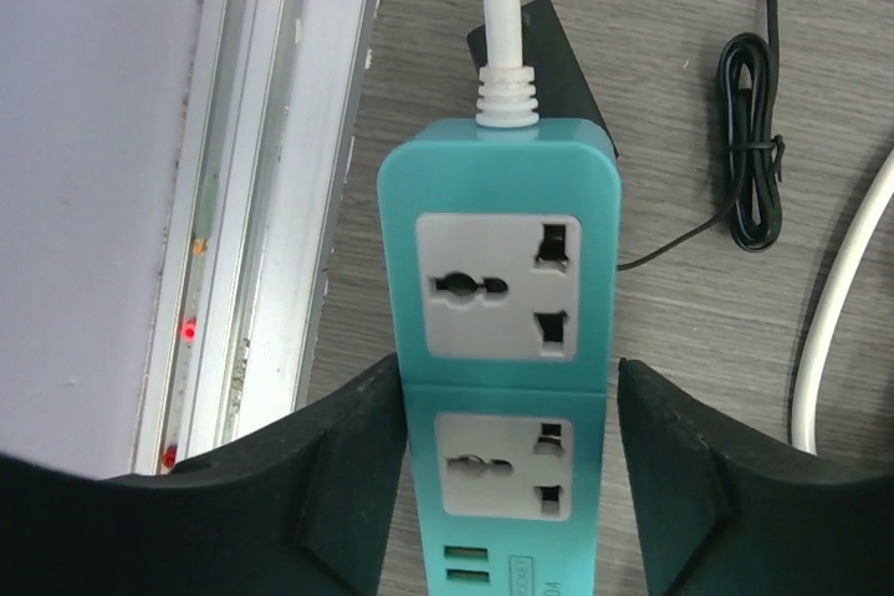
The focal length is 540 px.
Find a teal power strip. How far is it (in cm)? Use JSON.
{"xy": [497, 198], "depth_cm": 10.3}
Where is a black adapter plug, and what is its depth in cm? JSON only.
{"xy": [563, 93], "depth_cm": 14.9}
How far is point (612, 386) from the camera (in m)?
0.190
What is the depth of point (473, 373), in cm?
12.0
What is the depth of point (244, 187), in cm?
21.1
